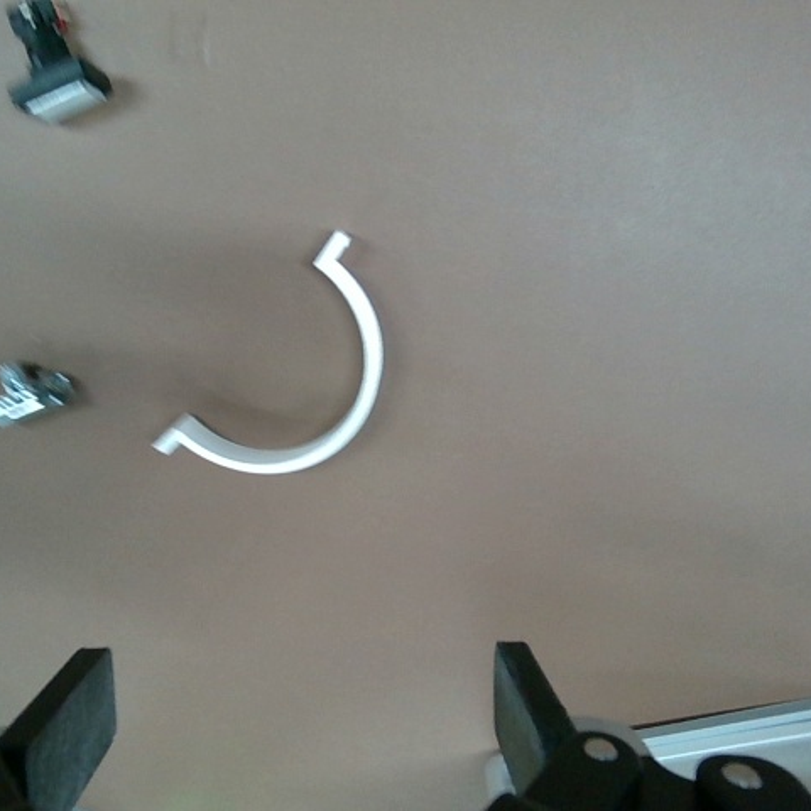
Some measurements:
How much do the fingers need to go left or right to get in line with the white curved strip? (Unit: centimetres) Format: JSON Use signs: + is right. Answer: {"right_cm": -10}
How far does the hand need to go straight ahead to be even with the white curved strip? (Unit: centimetres) Format: JSON Answer: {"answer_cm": 30}
I want to point straight at the white curved strip. In my camera view, up or down? Format: JSON Answer: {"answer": "up"}
